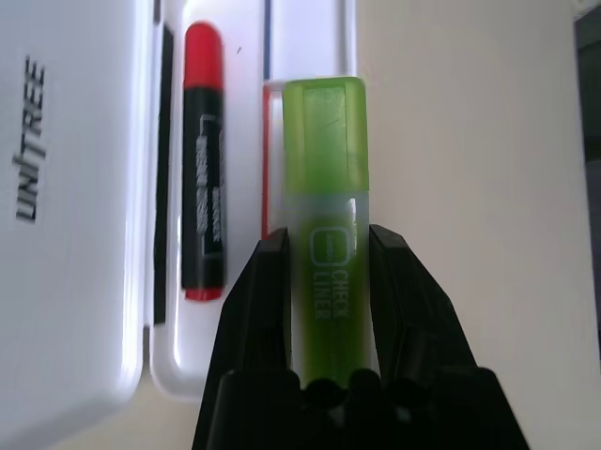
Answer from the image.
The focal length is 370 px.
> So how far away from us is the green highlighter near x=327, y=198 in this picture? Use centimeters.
Estimated at 11.5cm.
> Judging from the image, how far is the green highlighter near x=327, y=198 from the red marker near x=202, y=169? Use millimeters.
~67mm
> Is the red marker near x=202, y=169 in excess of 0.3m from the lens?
no
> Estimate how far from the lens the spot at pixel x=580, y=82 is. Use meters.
Roughly 0.150m.
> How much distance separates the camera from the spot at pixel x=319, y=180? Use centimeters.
I'd estimate 11.5cm.
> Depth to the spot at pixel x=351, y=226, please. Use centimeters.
It's about 11.5cm away.
